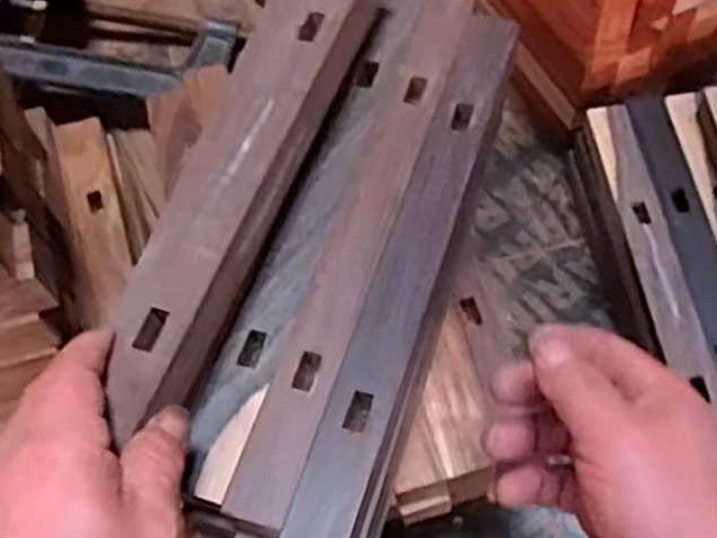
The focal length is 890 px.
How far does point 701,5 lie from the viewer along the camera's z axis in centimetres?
63.8

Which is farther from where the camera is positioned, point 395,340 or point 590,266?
point 590,266

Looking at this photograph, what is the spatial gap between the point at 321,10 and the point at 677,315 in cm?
30.6

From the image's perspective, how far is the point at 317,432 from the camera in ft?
1.366

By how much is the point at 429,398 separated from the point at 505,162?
307mm

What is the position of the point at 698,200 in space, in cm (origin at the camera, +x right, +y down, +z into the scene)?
(24.1, -4.9, 62.3)

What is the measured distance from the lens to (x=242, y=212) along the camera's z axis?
410 mm

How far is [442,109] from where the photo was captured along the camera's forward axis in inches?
19.56

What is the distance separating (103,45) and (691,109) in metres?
0.526

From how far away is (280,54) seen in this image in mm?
455

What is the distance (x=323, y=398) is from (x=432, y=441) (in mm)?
101

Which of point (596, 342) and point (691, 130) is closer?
point (596, 342)

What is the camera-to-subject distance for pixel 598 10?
1.953 feet

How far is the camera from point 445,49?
0.514m

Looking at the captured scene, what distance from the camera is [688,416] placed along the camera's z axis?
0.329 m

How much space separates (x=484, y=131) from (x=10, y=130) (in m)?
0.245

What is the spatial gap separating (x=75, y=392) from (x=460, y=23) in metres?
0.311

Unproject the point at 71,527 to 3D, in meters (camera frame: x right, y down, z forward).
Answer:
(-0.102, 0.092, 0.318)

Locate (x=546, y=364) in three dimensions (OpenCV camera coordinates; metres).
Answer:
(0.075, 0.038, 0.351)

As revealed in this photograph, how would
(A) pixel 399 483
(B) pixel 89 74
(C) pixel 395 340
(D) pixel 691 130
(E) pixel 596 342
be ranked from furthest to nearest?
1. (B) pixel 89 74
2. (D) pixel 691 130
3. (A) pixel 399 483
4. (C) pixel 395 340
5. (E) pixel 596 342

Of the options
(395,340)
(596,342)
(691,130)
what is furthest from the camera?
(691,130)

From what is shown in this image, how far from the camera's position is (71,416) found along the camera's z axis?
0.333 meters

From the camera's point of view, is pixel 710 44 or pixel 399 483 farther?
pixel 710 44
